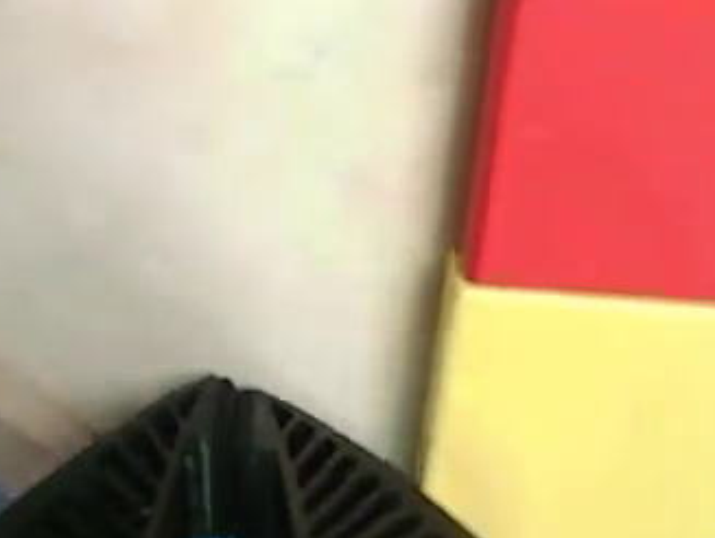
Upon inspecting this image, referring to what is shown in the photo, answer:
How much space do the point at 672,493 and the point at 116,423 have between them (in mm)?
66

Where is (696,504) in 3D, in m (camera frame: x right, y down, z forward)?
(0.039, 0.027, 0.118)

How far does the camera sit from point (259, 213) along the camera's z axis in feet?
0.34

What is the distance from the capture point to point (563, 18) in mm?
86

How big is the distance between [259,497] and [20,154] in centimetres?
4.6

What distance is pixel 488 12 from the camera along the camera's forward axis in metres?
0.09

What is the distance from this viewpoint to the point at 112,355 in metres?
0.12

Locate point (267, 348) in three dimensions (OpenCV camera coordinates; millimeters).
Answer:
(-10, 9, 115)

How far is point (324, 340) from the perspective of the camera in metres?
0.11

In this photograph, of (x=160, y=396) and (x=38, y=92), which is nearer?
(x=38, y=92)

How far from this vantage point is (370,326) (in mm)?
113

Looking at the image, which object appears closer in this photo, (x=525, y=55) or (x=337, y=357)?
(x=525, y=55)

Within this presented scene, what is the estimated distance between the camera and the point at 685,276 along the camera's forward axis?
3.96 inches

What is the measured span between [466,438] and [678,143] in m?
0.04

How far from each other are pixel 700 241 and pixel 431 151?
0.090 ft

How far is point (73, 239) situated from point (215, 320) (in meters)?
0.02

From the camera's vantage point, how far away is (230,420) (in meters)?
0.12

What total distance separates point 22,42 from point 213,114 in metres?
0.02

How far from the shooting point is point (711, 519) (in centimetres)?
12.0

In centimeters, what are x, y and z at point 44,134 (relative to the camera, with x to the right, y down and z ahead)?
(-3.2, -1.4, 10.0)

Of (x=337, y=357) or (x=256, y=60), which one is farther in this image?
(x=337, y=357)
